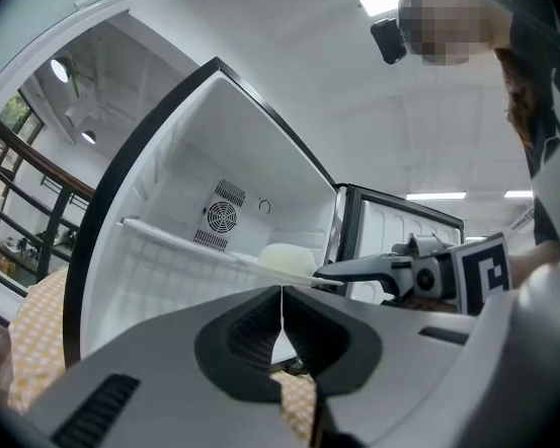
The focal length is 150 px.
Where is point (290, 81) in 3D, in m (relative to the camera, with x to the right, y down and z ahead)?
(0.156, -2.010, 1.658)

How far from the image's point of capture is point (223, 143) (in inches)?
11.73

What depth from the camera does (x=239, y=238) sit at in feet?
1.378

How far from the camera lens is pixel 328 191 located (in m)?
0.382

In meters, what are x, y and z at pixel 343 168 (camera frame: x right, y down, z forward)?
(1.339, -1.141, 2.942)

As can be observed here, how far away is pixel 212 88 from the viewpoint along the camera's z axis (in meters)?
0.165

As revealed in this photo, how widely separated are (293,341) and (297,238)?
0.323 metres

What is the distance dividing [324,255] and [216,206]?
11.52 inches

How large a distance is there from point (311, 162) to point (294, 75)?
2.416 metres

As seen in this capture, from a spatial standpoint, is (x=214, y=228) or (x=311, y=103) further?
(x=311, y=103)

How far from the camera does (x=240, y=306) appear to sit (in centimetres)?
7.8

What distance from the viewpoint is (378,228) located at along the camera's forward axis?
0.338 meters

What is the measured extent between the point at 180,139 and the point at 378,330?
1.166 ft

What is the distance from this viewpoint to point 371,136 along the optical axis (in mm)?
2392

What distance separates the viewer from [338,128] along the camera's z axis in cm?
244.8

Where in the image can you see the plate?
(285, 258)

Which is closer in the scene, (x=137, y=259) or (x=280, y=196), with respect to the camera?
(x=137, y=259)

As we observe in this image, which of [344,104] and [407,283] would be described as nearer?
[407,283]
